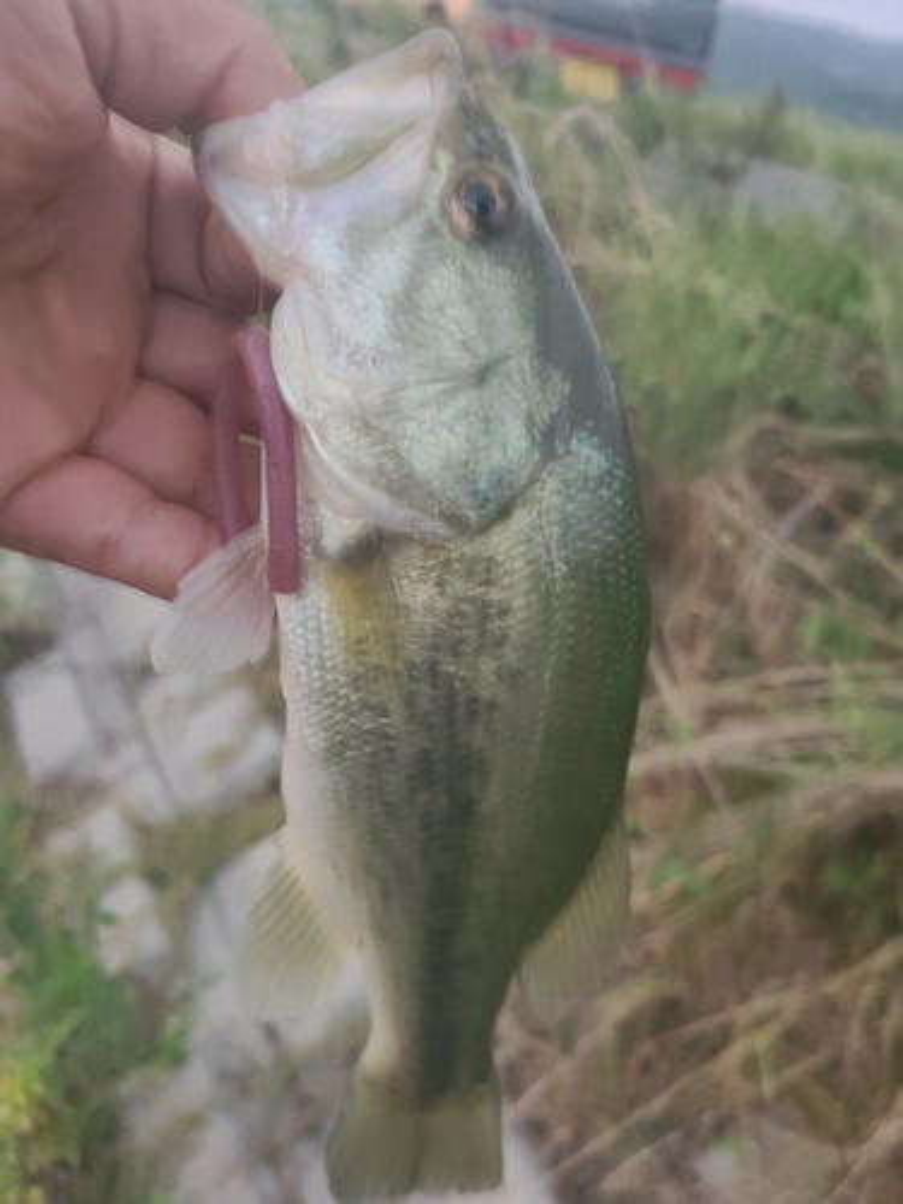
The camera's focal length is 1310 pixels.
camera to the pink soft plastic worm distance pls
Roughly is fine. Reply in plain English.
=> About 30 centimeters from the camera.
